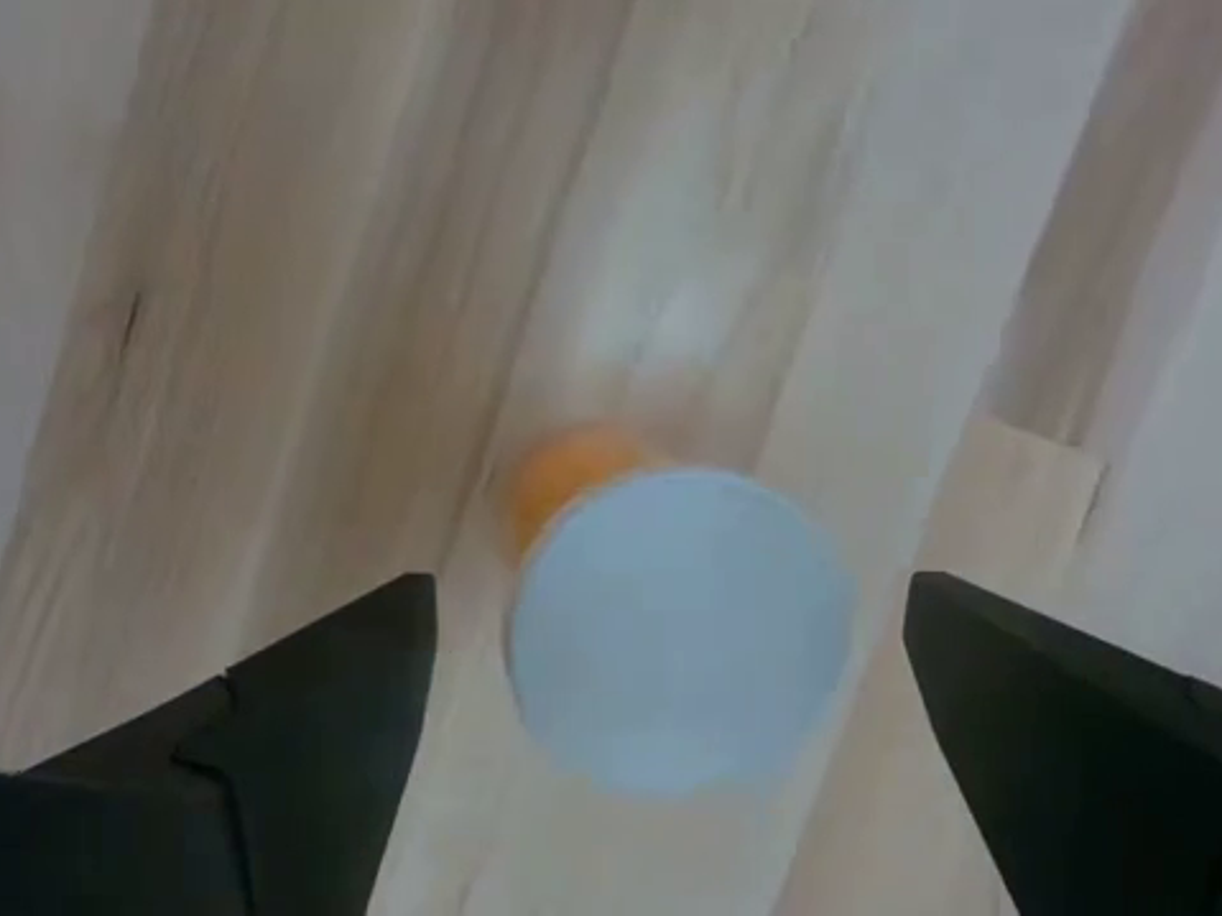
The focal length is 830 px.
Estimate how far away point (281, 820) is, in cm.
6.6
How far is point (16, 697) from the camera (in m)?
0.15
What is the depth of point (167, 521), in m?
0.15
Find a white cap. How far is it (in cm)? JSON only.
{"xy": [674, 623], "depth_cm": 10.5}
